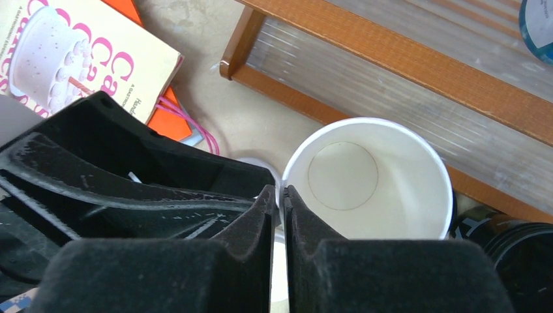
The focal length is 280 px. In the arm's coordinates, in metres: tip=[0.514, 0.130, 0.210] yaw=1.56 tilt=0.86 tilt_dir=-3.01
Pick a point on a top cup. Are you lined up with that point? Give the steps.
Top cup: at (368, 182)
Where the gripper would land if lowered vertically: (306, 166)
Gap right in the image ≈ 0.055 m
Gap up in the image ≈ -0.003 m
Image right, in the arm's axes = (cos(yaw), sin(yaw)) = (cos(1.56), sin(1.56)) = (0.011, 1.000)
Image up, in the arm's axes = (-sin(yaw), cos(yaw)) = (-1.000, 0.011)
Move = gap right × image right + gap up × image up = 0.055 × (0.011, 1.000) + (-0.003) × (-1.000, 0.011) = (0.004, 0.055) m
Target = tip + move = (0.514, 0.130) + (0.004, 0.055) = (0.518, 0.185) m
Length of the move = √(0.004² + 0.055²) = 0.055 m
Lined up (within 0.02 m)? 0.055 ≥ 0.02, so no
